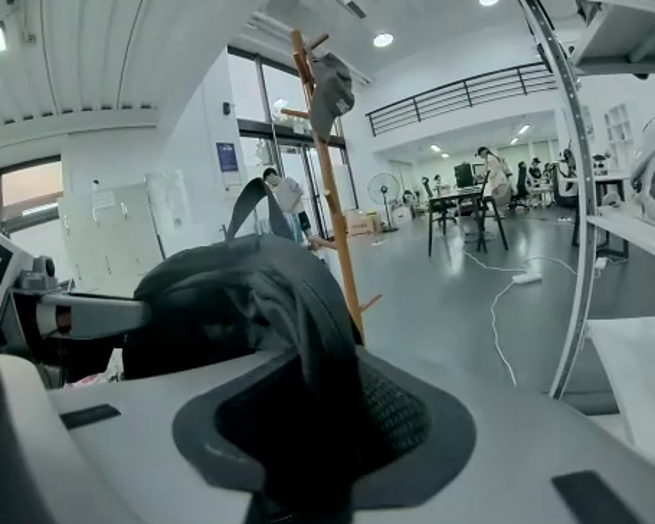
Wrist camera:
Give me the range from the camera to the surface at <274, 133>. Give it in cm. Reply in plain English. The z-distance from the camera to the surface at <274, 133> is 364 cm.
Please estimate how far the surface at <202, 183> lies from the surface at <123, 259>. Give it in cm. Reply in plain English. Measured in 3D, the distance from the surface at <202, 183> to the surface at <123, 259> is 141 cm.
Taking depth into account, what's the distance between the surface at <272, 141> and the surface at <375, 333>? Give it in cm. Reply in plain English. Between the surface at <272, 141> and the surface at <375, 333>, the distance is 375 cm.
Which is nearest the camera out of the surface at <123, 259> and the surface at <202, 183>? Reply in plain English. Of the surface at <123, 259> and the surface at <202, 183>, the lower depth value goes to the surface at <123, 259>.
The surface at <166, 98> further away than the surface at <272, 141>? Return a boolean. False
